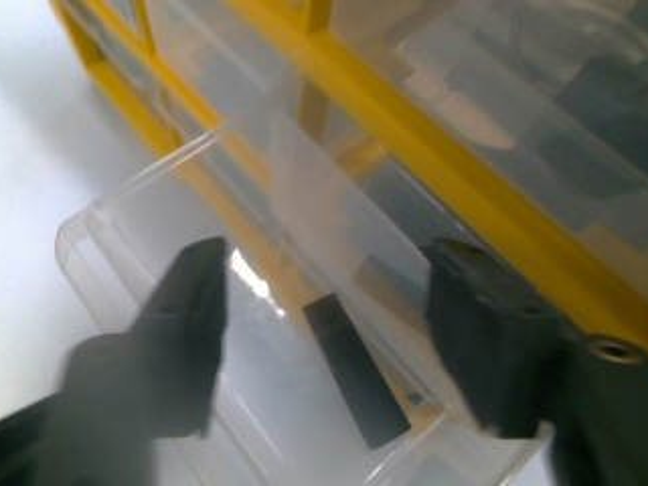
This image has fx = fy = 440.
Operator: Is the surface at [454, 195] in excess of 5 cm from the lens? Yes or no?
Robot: Yes
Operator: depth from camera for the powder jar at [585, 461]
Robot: Powder jar not visible
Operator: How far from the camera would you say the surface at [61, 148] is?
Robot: Approximately 35 cm
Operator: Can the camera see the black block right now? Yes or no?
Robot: Yes
